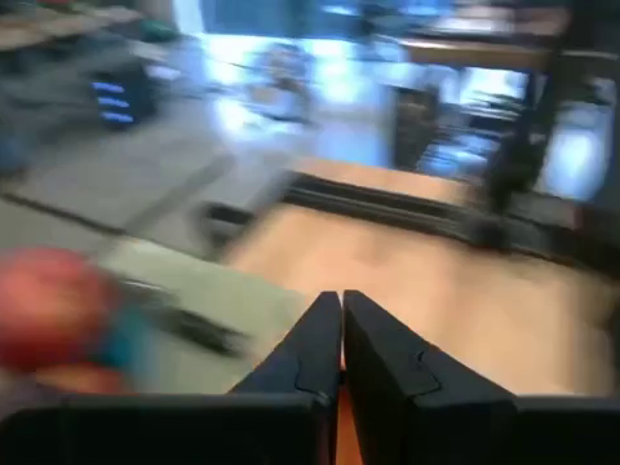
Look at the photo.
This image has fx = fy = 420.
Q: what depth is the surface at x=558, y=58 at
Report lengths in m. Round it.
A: Looks like 0.41 meters.
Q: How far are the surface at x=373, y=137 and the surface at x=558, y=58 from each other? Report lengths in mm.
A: approx 2860 millimeters
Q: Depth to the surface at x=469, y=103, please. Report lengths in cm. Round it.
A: The surface at x=469, y=103 sits about 255 centimeters away.
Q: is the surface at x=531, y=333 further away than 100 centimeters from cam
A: no
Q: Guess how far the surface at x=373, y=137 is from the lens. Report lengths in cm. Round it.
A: 321 centimeters.
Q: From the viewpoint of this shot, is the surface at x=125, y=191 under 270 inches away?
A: yes
